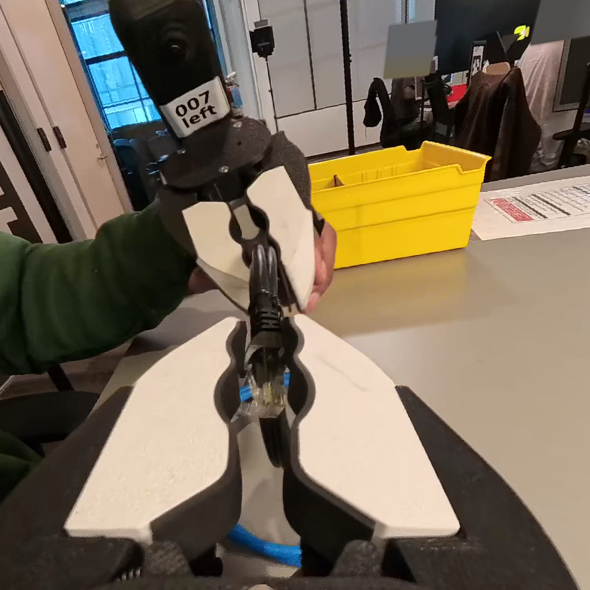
Please compute the straight-line distance between the surface at <536, 293> and the surface at <587, 129>.
Answer: 89.6 inches
Please compute the straight-line distance between the surface at <468, 364> and the surface at <339, 401>.
Answer: 10.0 inches
Please compute the straight-line distance between the surface at <104, 336> and the surface at <61, 10>.
Answer: 172.6 inches
Work out how far the surface at <104, 336> is from the camera's viewpoint.
Answer: 14.5 inches
